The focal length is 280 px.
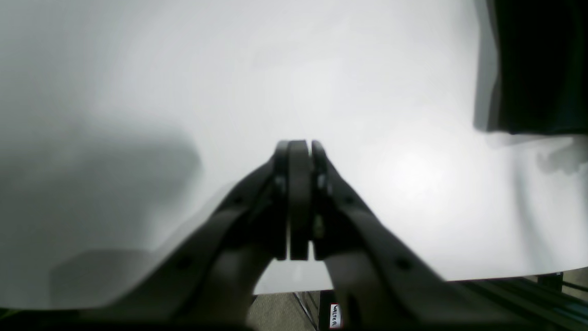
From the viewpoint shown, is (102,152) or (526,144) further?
(526,144)

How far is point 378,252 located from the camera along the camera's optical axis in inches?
2.61

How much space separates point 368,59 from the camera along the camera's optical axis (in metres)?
0.20

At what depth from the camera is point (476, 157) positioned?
8.57 inches

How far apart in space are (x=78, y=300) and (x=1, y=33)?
0.512 ft

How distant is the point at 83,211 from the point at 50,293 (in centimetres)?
5.1

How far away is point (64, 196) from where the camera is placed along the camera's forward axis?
0.16m

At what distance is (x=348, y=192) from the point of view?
0.09 meters

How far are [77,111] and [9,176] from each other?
0.05m

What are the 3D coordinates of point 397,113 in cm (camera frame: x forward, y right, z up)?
(20.2, 7.6, 3.8)

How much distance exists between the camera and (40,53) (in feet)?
0.50

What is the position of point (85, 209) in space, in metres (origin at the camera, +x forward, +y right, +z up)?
(0.164, -0.122, -0.026)

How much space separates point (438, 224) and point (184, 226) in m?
0.18

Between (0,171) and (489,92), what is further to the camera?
(489,92)

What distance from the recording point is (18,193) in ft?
0.51

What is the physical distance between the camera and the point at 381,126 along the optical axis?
0.20m

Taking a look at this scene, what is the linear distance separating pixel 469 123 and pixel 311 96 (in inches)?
5.03

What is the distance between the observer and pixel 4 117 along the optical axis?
0.495 ft

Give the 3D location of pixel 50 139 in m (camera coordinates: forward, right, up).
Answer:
(0.159, -0.139, 0.015)

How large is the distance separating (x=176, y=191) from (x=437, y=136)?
189 mm
